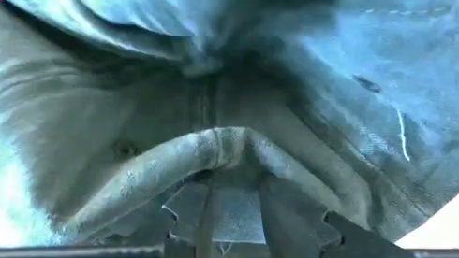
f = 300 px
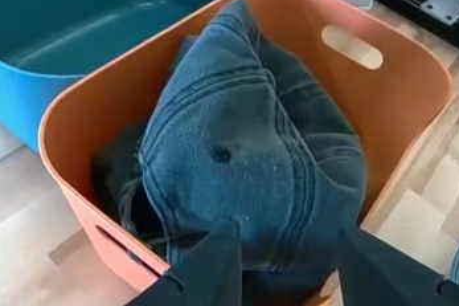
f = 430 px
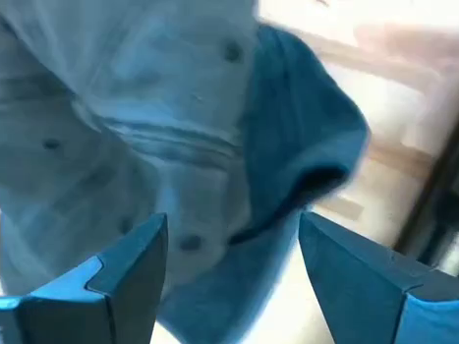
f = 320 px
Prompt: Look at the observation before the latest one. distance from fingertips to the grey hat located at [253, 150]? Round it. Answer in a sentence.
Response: Distance is 11 cm.

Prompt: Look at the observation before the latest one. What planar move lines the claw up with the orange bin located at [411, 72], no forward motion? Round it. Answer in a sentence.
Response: That's 12 cm right and 1 cm up.

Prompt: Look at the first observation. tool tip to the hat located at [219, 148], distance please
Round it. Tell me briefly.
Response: About 2 cm straight-line.

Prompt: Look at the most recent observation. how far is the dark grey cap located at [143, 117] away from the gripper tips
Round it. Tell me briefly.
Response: 6 cm.

